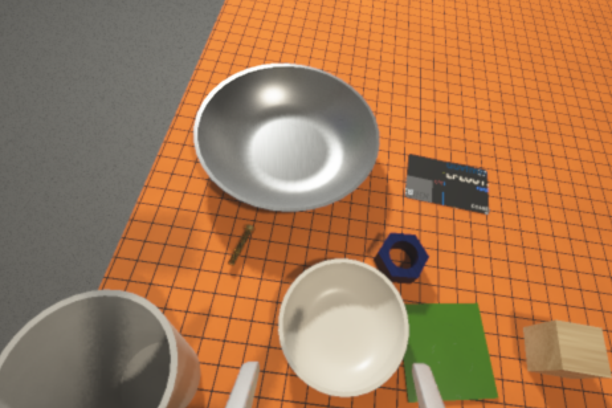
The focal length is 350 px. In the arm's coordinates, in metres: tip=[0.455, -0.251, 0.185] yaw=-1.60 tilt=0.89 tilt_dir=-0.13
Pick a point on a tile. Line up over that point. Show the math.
Tile: pixel (449, 350)
Going straight down, the gripper lands at: (314, 373)
Gap right in the picture ≈ 0.110 m
Gap up in the picture ≈ 0.018 m
Picture right, in the arm's axes = (cos(yaw), sin(yaw)) = (cos(-1.60), sin(-1.60)) = (-0.029, -1.000)
Picture up, in the arm's axes = (-sin(yaw), cos(yaw)) = (1.000, -0.029)
Move = gap right × picture right + gap up × picture up = 0.110 × (-0.029, -1.000) + 0.018 × (1.000, -0.029) = (0.015, -0.111) m
New position = tip + move = (0.455, -0.251) + (0.015, -0.111) = (0.470, -0.362) m
Length of the move = √(0.015² + (-0.111)²) = 0.112 m
Lined up before the move (within 0.02 m)? 0.112 ≥ 0.02, so no
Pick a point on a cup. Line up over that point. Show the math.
Cup: pixel (92, 379)
Going straight down, the gripper lands at: (314, 373)
Gap right in the picture ≈ -0.137 m
Gap up in the picture ≈ -0.004 m
Picture right, in the arm's axes = (cos(yaw), sin(yaw)) = (cos(-1.60), sin(-1.60)) = (-0.029, -1.000)
Picture up, in the arm's axes = (-sin(yaw), cos(yaw)) = (1.000, -0.029)
Move = gap right × picture right + gap up × picture up = -0.137 × (-0.029, -1.000) + (-0.004) × (1.000, -0.029) = (0.000, 0.137) m
New position = tip + move = (0.455, -0.251) + (0.000, 0.137) = (0.455, -0.114) m
Length of the move = √(0.000² + 0.137²) = 0.137 m
Lined up before the move (within 0.02 m)? 0.137 ≥ 0.02, so no
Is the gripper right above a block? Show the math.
Block: pixel (566, 350)
Going straight down, the gripper lands at: (314, 373)
Gap right in the picture ≈ 0.181 m
Gap up in the picture ≈ 0.016 m
Picture right, in the arm's axes = (cos(yaw), sin(yaw)) = (cos(-1.60), sin(-1.60)) = (-0.029, -1.000)
Picture up, in the arm's axes = (-sin(yaw), cos(yaw)) = (1.000, -0.029)
Move = gap right × picture right + gap up × picture up = 0.181 × (-0.029, -1.000) + 0.016 × (1.000, -0.029) = (0.011, -0.181) m
New position = tip + move = (0.455, -0.251) + (0.011, -0.181) = (0.466, -0.432) m
Length of the move = √(0.011² + (-0.181)²) = 0.181 m
Lined up (within 0.02 m)? 0.181 ≥ 0.02, so no
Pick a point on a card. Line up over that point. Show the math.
Card: pixel (447, 184)
Going straight down, the gripper lands at: (314, 373)
Gap right in the picture ≈ 0.131 m
Gap up in the picture ≈ 0.175 m
Picture right, in the arm's axes = (cos(yaw), sin(yaw)) = (cos(-1.60), sin(-1.60)) = (-0.029, -1.000)
Picture up, in the arm's axes = (-sin(yaw), cos(yaw)) = (1.000, -0.029)
Move = gap right × picture right + gap up × picture up = 0.131 × (-0.029, -1.000) + 0.175 × (1.000, -0.029) = (0.171, -0.136) m
New position = tip + move = (0.455, -0.251) + (0.171, -0.136) = (0.626, -0.387) m
Length of the move = √(0.171² + (-0.136)²) = 0.218 m
Lined up before the move (within 0.02 m)? 0.218 ≥ 0.02, so no
